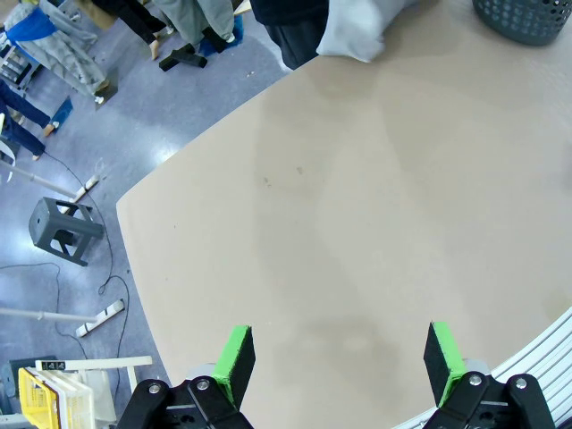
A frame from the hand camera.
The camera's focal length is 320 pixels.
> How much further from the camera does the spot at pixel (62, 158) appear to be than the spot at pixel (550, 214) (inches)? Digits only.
77.3
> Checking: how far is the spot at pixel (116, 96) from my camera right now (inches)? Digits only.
87.1
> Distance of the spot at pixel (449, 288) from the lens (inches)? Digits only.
15.1
